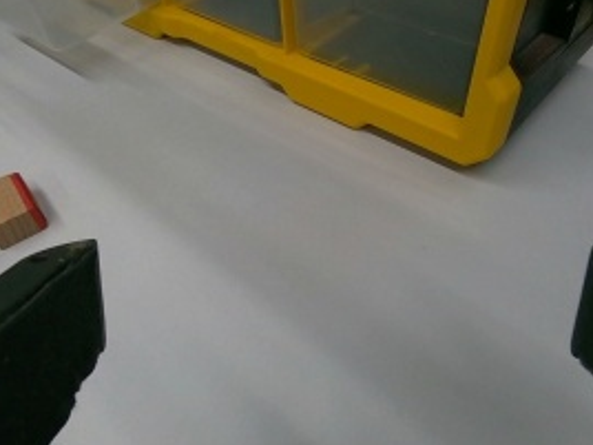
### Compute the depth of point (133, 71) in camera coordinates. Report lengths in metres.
around 0.336 m

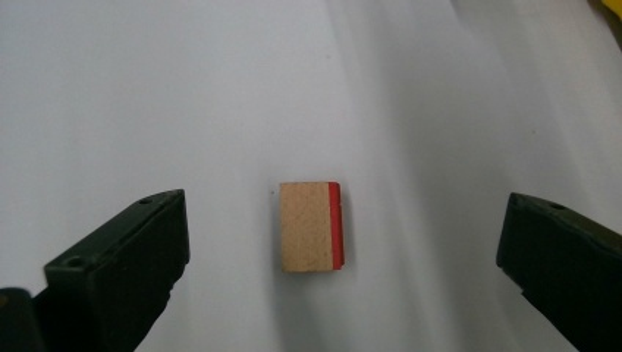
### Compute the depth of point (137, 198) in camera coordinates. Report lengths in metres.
around 0.146 m

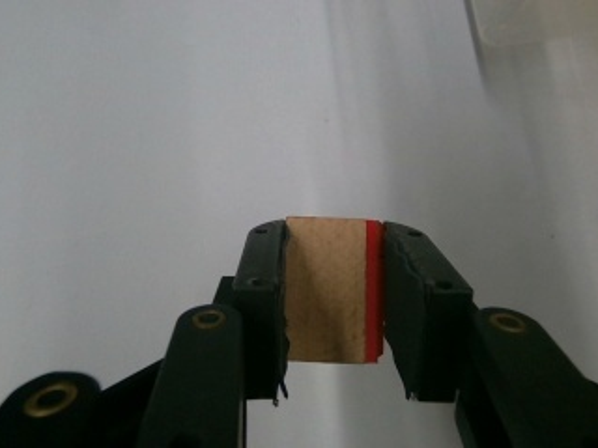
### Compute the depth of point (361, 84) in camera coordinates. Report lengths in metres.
around 0.179 m

